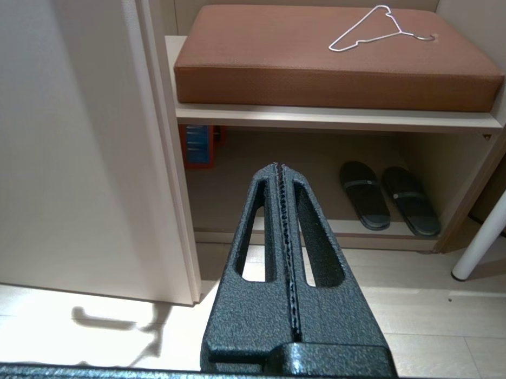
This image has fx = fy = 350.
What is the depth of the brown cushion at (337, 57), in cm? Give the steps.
Actual size ≈ 67.9 cm
Opposite edges: (179, 52), (493, 62)
Size in the image = √((493 − 179)² + (62 − 52)²) = 314 px
Distance = focal length × actual size / size in the image = 350 × 67.9 / 314 = 75.7 cm
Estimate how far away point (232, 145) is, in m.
1.266
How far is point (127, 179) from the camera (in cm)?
62.2
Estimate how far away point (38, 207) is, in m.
0.707
